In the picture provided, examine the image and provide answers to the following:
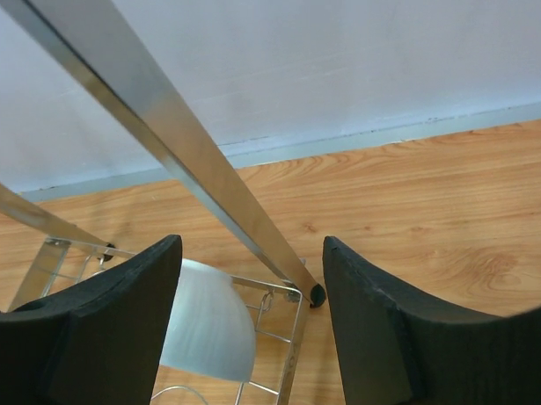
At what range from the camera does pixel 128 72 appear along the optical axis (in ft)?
0.298

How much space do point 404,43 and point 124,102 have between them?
282 millimetres

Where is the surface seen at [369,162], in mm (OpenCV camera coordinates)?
(106, -43, 368)

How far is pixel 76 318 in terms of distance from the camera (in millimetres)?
66

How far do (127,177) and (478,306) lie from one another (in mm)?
442

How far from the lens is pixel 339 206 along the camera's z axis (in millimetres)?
356

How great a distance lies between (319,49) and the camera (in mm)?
304

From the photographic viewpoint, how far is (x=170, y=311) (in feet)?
0.434

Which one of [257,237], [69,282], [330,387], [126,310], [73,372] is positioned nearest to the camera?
[73,372]

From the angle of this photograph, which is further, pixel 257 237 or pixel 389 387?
pixel 257 237

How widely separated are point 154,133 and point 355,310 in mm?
79

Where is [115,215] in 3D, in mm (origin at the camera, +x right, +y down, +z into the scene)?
(-202, 17, 443)

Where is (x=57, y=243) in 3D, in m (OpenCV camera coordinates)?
(-0.227, 0.044, 0.358)

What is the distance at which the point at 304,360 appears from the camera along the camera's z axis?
301 mm

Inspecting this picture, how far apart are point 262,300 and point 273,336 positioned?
0.113 feet

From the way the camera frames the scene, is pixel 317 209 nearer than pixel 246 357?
No

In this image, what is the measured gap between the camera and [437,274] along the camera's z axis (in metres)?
0.300

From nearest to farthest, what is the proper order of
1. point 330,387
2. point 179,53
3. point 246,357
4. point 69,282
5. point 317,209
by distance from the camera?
point 246,357 → point 330,387 → point 179,53 → point 317,209 → point 69,282

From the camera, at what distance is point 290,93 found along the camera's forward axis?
352mm

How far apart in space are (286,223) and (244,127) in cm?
12.5

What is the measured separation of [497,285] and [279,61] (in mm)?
271

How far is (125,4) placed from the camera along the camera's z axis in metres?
0.265

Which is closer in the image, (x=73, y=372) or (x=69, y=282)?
(x=73, y=372)
